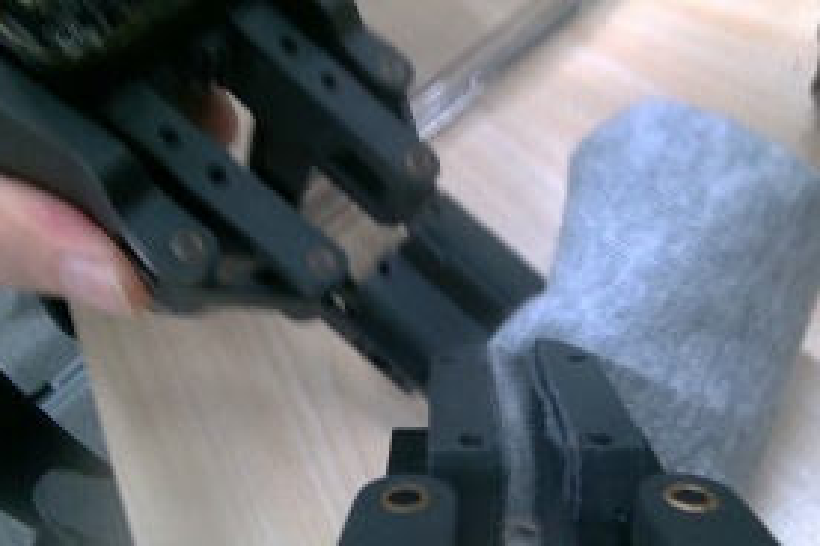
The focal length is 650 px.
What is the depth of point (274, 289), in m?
0.12
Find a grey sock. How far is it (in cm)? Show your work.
Pixel: (699, 229)
Opposite edges: (508, 322), (771, 417)
Apparent size = sqrt((771 - 508)**2 + (417 - 322)**2) = 280 px
Physical size ~ 4.1 cm
Distance from the camera = focal length * physical size / apparent size = 650 * 4.1 / 280 = 9.5 cm
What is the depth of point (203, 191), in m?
0.11
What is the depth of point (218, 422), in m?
0.18
